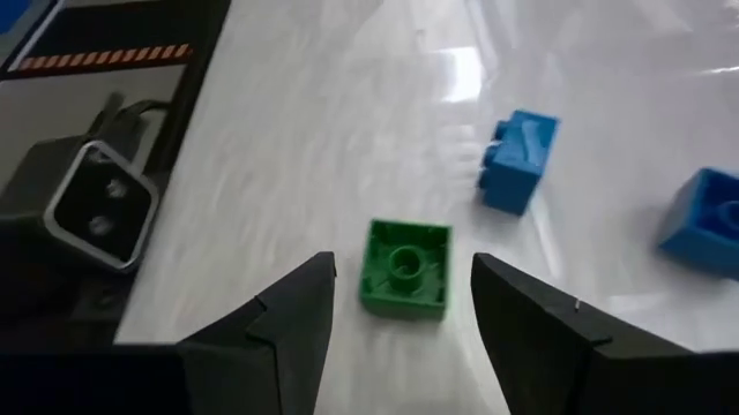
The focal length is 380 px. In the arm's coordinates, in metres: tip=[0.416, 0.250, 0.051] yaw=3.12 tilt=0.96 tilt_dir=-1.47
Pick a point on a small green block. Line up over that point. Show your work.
Small green block: at (403, 268)
Going straight down, the gripper lands at: (412, 308)
Offset right in the image ~ -0.002 m
Offset up in the image ~ 0.016 m
Image right, in the arm's axes = (cos(yaw), sin(yaw)) = (cos(3.12), sin(3.12)) = (-1.000, 0.022)
Image up, in the arm's axes = (-sin(yaw), cos(yaw)) = (-0.022, -1.000)
Move = offset right * image right + offset up * image up = -0.002 * (-1.000, 0.022) + 0.016 * (-0.022, -1.000) = (0.002, -0.016) m
Goal = tip + move = (0.416, 0.250) + (0.002, -0.016) = (0.418, 0.234) m
Length of the move = sqrt(0.002**2 + (-0.016)**2) = 0.016 m
Lined up to begin with (within 0.02 m)? 0.016 < 0.02, so yes
